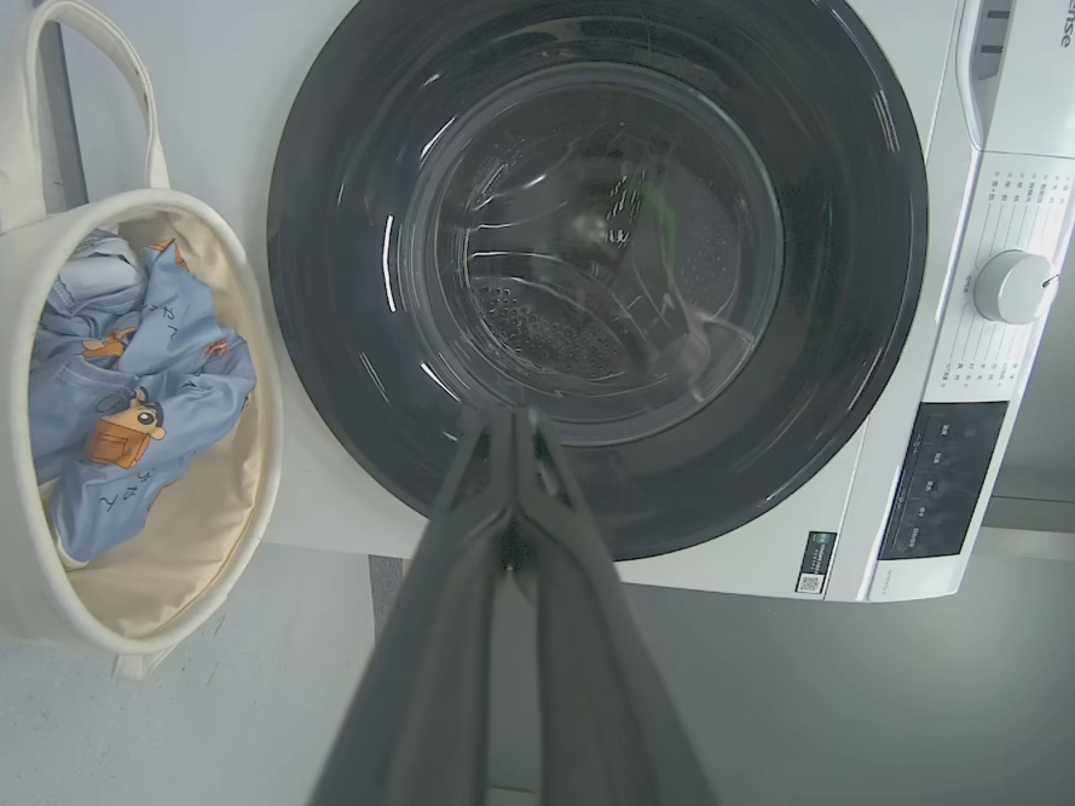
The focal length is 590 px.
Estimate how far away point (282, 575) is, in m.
0.998
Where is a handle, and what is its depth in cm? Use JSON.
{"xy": [12, 132], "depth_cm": 30.6}
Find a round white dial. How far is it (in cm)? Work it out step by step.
Position in the image: (1011, 289)
Edge pixels: (976, 278), (1054, 296)
Apparent span = √((1054 − 976)² + (296 − 278)²) = 80 px
True span ≈ 6.0 cm
Depth = focal length × true span ÷ apparent span = 590 × 6.0 ÷ 80 = 44.2 cm
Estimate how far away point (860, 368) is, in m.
0.435
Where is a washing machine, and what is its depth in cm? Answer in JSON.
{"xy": [641, 184], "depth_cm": 49.4}
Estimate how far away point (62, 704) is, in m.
0.575
